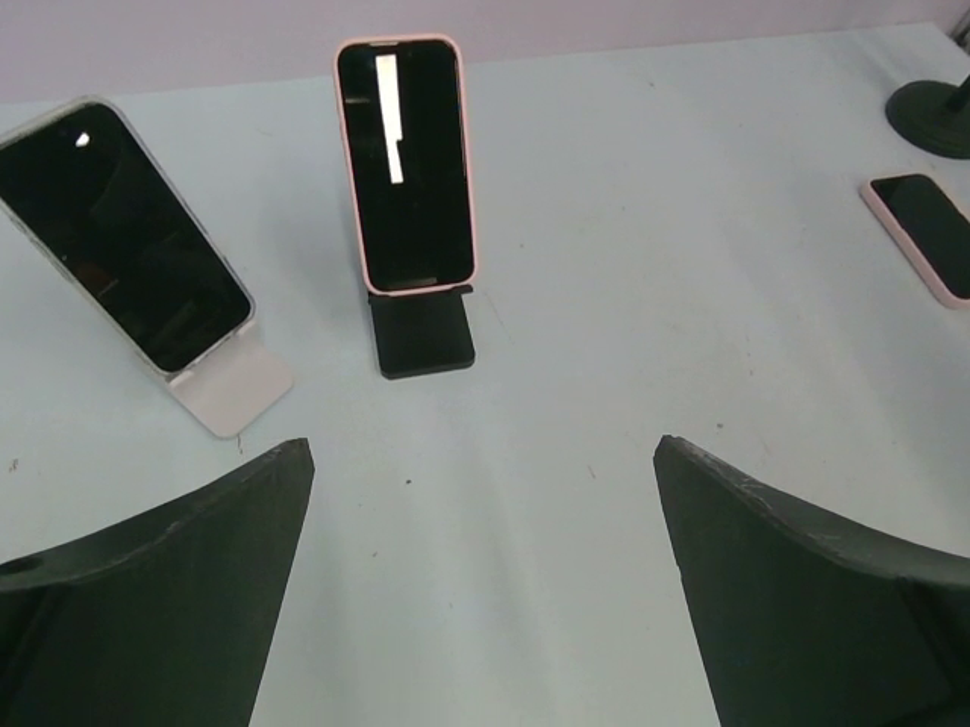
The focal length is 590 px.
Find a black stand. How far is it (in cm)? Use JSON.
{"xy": [425, 330], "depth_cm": 44.5}
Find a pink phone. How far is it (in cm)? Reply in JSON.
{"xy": [405, 164], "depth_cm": 36.0}
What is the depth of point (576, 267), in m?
0.494
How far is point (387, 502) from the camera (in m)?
0.385
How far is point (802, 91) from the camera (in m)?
0.642
